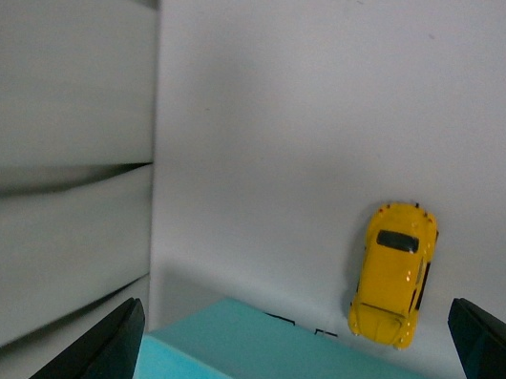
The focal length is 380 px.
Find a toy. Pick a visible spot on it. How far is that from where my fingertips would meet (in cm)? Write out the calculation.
Where the fingertips would meet: at (288, 299), depth: about 10.2 cm
Toy: at (394, 274), depth: about 24.1 cm
Ahead = object depth - fingertip depth = 24.1 - 10.2 = 13.9 cm
Right of the fingertips: about 7.9 cm
Down from the fingertips: about 1.4 cm
Total distance = sqrt(ahead^2 + right^2 + down^2) = sqrt(13.9^2 + 7.9^2 + 1.4^2) = 16.0 cm
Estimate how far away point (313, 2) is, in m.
0.27
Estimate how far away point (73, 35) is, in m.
0.25
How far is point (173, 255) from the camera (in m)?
0.37
